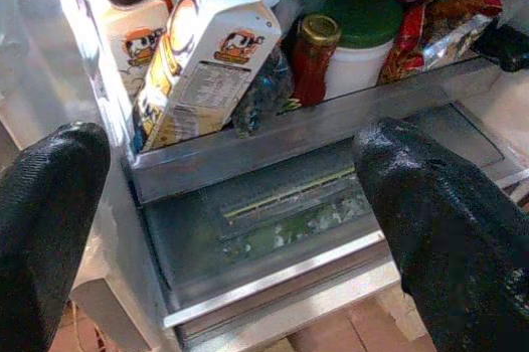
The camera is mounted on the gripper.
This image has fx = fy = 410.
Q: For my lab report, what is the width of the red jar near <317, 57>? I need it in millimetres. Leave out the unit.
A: 38
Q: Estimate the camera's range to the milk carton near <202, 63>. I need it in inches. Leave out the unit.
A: 13.1
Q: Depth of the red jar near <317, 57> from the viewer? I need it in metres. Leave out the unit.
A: 0.392
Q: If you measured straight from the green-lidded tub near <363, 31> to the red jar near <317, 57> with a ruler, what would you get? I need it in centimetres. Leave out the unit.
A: 5.8
